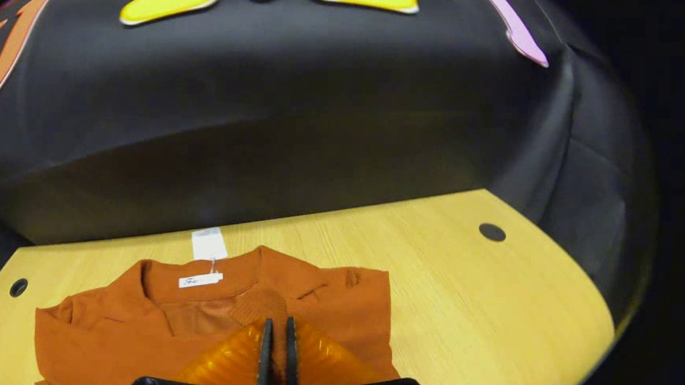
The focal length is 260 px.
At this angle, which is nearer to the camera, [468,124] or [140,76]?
[140,76]

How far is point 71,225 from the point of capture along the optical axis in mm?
232

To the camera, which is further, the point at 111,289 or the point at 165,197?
the point at 165,197

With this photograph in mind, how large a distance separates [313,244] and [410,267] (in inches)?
4.87

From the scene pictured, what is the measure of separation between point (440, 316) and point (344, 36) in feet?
1.20

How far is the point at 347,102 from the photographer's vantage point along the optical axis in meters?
0.31

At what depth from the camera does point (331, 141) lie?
325mm

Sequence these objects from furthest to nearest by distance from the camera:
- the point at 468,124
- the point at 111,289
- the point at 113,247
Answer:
1. the point at 468,124
2. the point at 113,247
3. the point at 111,289

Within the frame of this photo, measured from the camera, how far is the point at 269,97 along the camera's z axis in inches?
10.35

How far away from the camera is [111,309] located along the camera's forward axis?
0.14m

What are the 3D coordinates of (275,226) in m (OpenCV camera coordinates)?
(-0.091, 0.053, 0.338)

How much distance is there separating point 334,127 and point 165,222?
0.28m

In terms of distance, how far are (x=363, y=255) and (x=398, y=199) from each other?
0.16 m

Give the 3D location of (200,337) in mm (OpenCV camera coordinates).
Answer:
(-108, 132, 147)

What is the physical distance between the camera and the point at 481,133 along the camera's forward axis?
0.43 meters

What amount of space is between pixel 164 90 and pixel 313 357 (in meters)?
0.31

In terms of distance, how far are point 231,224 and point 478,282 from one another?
342 millimetres

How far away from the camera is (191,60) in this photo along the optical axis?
20.5 centimetres

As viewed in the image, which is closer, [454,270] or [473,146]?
[454,270]

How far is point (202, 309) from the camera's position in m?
0.18

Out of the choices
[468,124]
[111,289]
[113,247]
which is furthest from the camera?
[468,124]

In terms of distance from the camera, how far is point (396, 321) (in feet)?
0.69

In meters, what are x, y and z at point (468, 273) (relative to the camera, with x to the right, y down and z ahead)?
(0.162, 0.105, 0.273)
